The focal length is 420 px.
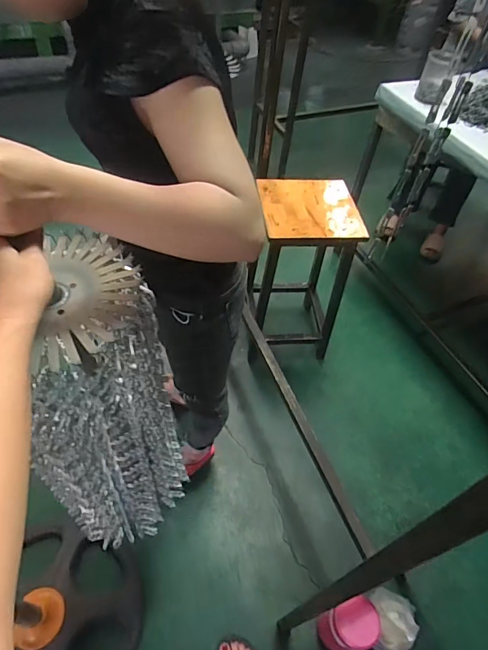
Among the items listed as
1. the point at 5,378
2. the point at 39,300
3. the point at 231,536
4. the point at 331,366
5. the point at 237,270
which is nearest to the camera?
the point at 5,378

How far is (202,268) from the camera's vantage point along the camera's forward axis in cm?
81.8

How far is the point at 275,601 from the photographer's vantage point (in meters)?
1.178

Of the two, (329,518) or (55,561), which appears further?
(329,518)

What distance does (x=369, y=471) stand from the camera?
4.775 ft

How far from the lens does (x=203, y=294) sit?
0.829m

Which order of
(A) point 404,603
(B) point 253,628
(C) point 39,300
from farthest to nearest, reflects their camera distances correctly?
1. (B) point 253,628
2. (A) point 404,603
3. (C) point 39,300

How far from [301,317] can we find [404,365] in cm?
48.7

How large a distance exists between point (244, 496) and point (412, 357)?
941 millimetres

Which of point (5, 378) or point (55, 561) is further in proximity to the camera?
point (55, 561)

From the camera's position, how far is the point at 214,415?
111.3 cm

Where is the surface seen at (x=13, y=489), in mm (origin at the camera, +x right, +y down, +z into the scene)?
(-164, 117, 300)

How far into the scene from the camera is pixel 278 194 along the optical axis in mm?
1356

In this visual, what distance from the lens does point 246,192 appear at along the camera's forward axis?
0.480 metres

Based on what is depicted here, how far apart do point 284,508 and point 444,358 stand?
0.889 m

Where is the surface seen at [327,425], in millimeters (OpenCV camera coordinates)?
(305, 366, 1535)

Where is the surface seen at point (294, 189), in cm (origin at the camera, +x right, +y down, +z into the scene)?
(16.3, -44.1, 136.6)

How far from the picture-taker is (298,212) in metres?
1.292

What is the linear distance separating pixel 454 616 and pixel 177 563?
85.9cm

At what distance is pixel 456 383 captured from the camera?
1657 mm

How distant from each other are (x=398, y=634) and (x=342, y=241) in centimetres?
103.5

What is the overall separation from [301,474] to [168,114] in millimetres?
1242

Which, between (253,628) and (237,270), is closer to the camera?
(237,270)
